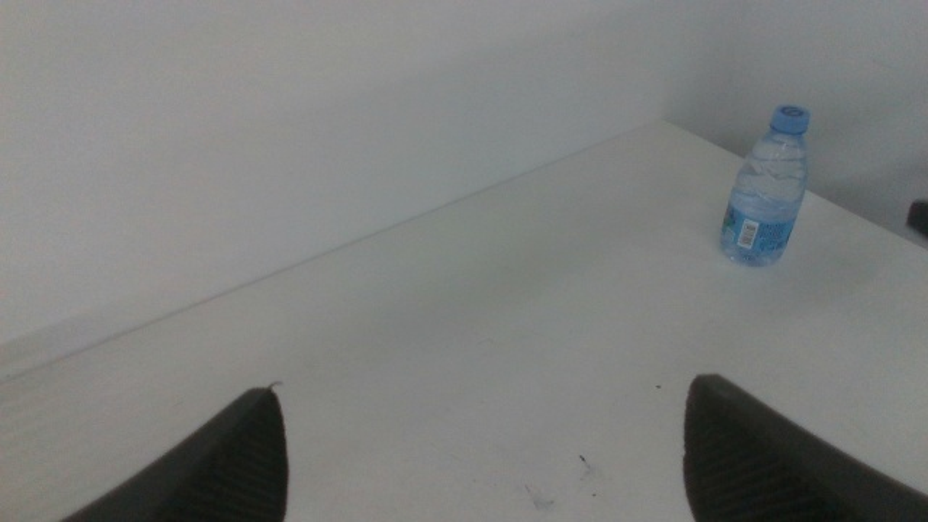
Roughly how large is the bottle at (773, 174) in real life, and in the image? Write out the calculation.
True span ≈ 16.3 cm
Opposite edges: (744, 262), (796, 106)
Span in the image = √((796 − 744)² + (262 − 106)²) = 164 px
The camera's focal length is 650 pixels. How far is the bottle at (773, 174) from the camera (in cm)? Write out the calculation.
Distance = focal length × true span ÷ span in the image = 650 × 16.3 ÷ 164 = 64.6 cm
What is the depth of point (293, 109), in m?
0.619
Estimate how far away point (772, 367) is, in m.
0.578
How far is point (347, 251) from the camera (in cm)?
73.3
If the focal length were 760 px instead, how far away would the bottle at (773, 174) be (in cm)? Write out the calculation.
Distance = focal length × true span ÷ span in the image = 760 × 16.3 ÷ 164 = 75.5 cm
